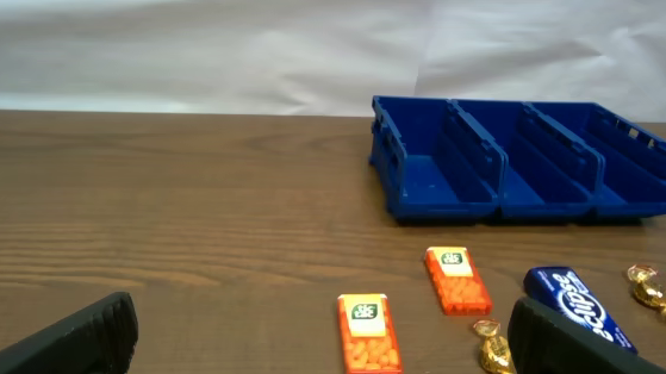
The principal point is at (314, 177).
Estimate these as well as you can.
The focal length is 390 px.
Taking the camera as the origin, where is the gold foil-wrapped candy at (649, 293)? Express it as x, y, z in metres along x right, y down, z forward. 0.275, 0.095, 0.314
